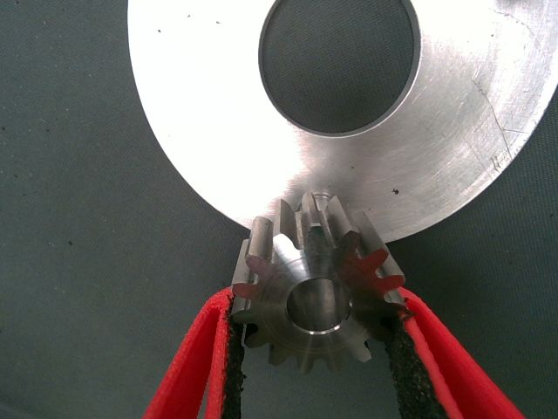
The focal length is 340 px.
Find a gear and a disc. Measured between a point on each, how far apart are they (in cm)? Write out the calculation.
Gear: at (316, 279), depth ≈ 8.0 cm
Disc: at (475, 96), depth ≈ 11.1 cm
Offset across the image ≈ 7.9 cm
Depth offset = 11.1 - 8.0 = 3.1 cm
Straight-line distance = √(offset across the image² + depth offset²) = √(7.9² + 3.1²) = 8.5 cm
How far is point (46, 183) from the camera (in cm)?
14.2
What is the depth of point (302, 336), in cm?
8.1
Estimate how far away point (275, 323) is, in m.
0.080
